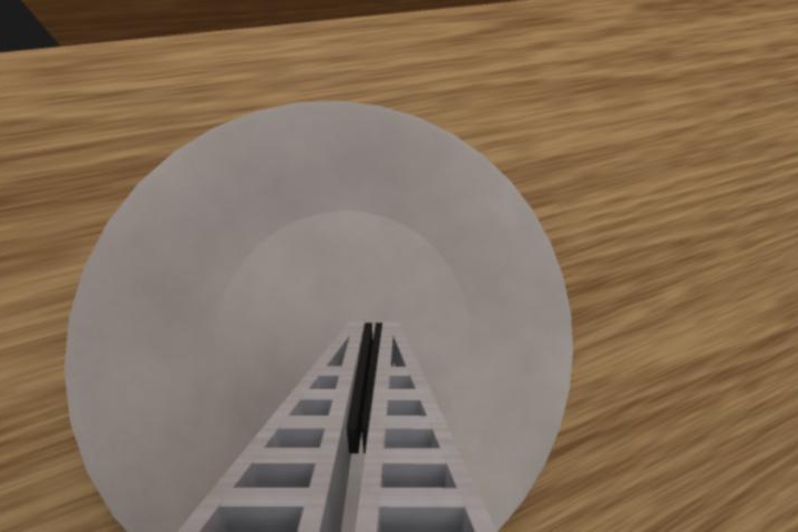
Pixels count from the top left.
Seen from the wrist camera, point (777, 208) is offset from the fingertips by 26.4 cm to the right.
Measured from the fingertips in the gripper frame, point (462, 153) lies 3.6 cm to the right, 3.7 cm up and 9.4 cm forward.
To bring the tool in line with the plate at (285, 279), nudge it left.
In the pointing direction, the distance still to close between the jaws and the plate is 5.8 cm.
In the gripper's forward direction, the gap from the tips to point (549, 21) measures 18.5 cm.
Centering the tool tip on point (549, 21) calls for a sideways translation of 9.5 cm to the right.
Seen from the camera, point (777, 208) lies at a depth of 28.6 cm.
